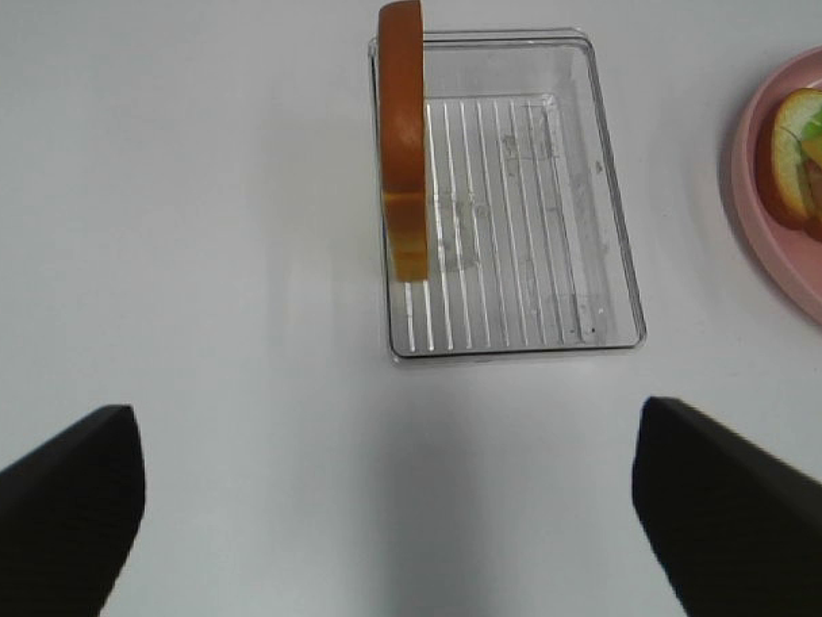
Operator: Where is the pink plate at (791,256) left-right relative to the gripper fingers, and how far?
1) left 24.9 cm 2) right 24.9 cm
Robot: 2
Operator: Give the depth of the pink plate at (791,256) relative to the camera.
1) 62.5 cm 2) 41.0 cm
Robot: 2
